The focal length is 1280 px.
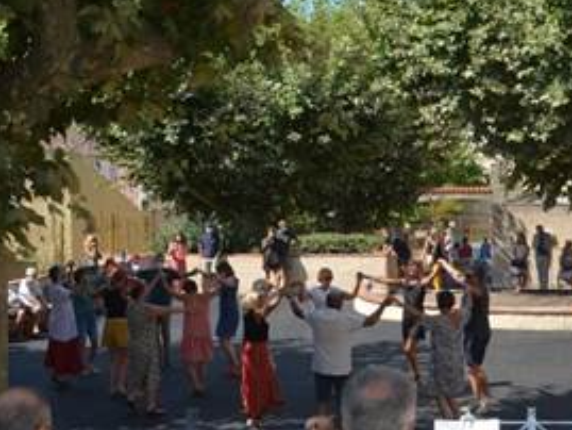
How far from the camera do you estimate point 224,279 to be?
16.2m

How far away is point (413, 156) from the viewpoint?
113 feet

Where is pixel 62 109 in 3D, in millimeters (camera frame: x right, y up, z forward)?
(-1437, 681, 8361)

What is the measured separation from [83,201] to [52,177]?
2.15 ft

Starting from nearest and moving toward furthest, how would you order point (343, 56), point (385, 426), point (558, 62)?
point (385, 426) < point (558, 62) < point (343, 56)

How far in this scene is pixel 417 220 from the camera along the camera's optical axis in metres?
37.4

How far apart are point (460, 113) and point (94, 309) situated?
910cm

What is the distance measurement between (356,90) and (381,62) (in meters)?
6.09

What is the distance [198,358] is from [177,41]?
8.30m

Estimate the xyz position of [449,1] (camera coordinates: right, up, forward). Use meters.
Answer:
(3.15, 4.12, 24.48)

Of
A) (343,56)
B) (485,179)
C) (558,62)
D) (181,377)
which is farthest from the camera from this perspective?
(485,179)

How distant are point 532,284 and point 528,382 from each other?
50.4 feet

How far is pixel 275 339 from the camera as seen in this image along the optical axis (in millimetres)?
21092

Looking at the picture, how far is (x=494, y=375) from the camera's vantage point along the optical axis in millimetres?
16752

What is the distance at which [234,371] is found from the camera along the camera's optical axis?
1714 centimetres

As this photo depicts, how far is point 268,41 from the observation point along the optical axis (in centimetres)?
874

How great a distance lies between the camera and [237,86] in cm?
3226

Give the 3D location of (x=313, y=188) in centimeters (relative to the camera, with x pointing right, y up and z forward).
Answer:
(74, 70, 3385)

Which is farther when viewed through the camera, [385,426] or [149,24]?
[149,24]

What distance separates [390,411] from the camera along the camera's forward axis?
422 centimetres

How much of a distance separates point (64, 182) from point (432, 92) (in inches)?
746

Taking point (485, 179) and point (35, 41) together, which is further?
point (485, 179)

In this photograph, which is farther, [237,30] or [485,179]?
[485,179]
